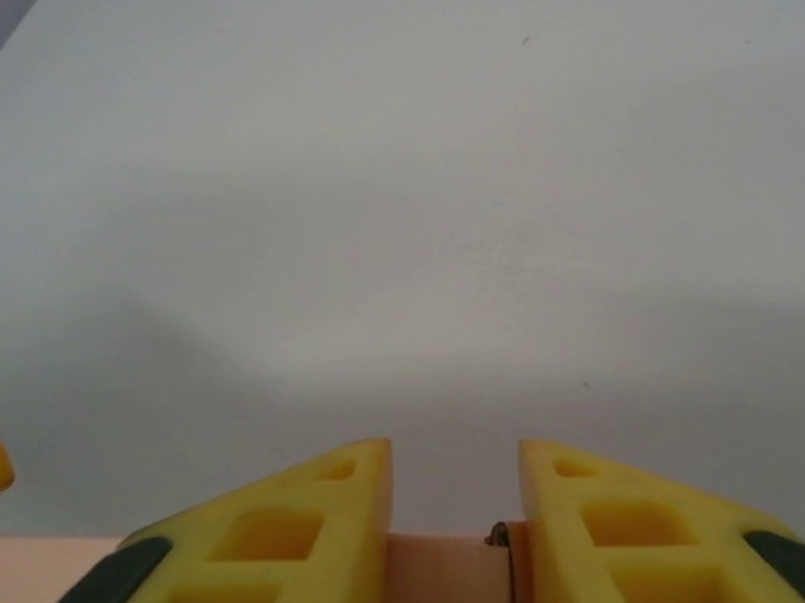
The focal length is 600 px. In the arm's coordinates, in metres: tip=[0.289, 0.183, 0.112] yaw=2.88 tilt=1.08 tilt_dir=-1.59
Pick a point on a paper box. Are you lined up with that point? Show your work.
Paper box: pixel (443, 574)
Where the gripper would land if lowered straight down: (597, 541)
Gap right in the image: about 0.000 m
Gap up in the image: about -0.015 m
Image right, in the arm's axes = (cos(yaw), sin(yaw)) = (cos(2.88), sin(2.88)) = (-0.966, 0.259)
Image up, in the arm's axes = (-sin(yaw), cos(yaw)) = (-0.259, -0.966)
Move = gap right * image right + gap up * image up = 0.000 * (-0.966, 0.259) + (-0.015) * (-0.259, -0.966) = (0.004, 0.014) m
New position = tip + move = (0.289, 0.183) + (0.004, 0.014) = (0.293, 0.197) m
Length of the move = sqrt(0.004^2 + 0.014^2) = 0.015 m
Lined up (within 0.02 m)? 0.015 < 0.02, so yes
